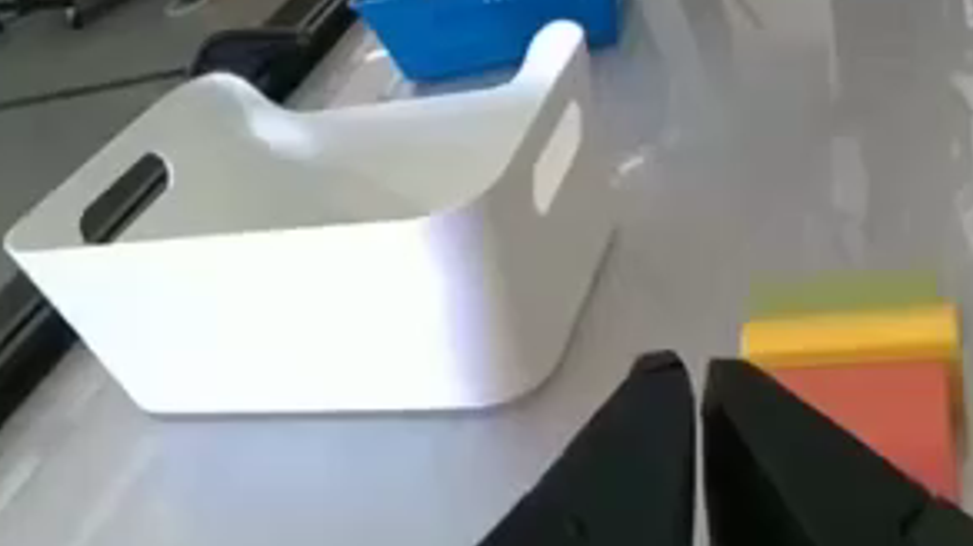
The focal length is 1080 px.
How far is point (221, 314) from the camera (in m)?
0.375
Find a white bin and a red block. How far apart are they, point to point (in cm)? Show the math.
White bin: pixel (348, 271), depth: about 34.4 cm
Red block: pixel (881, 397), depth: about 26.7 cm
Gap in the image plane: about 15.2 cm
Depth gap = 34.4 - 26.7 = 7.7 cm
Total distance = sqrt(gap in the image plane^2 + depth gap^2) = sqrt(15.2^2 + 7.7^2) = 17.0 cm
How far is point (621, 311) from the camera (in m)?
0.378
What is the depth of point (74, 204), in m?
0.412
